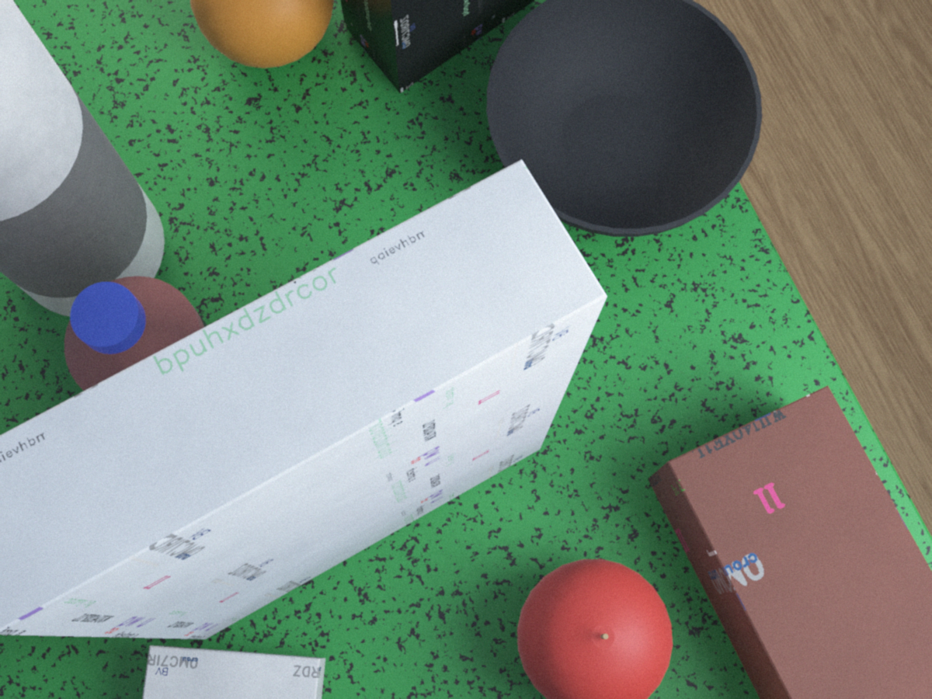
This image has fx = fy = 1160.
Find the distance between the bowl at [625, 111] and the camera. Answer in centimeters. Roughly is fine.
Answer:
70 centimetres
What's the z-distance of the box at [297, 425] from the camera (centimeters)? Roughly is fine.
Answer:
36 centimetres
Kindly provide the distance between point [114, 258] and the bowl at [625, 111]. Answer in centimeters. Roughly is fine.
Answer:
31 centimetres
Next: point [902, 469] or point [295, 120], which is closer to the camera?
Answer:
Point [295, 120]
If I'm looking through this camera, how far away is point [114, 258] (centimeters)? Roughly is fine.
Answer:
62 centimetres
Which of these two is further from the camera: point [693, 553], point [704, 1]?
Answer:
Point [704, 1]
distance point [693, 553] and the box at [297, 425]
Answer in centimeters. Roughly is fine.
Answer:
33 centimetres
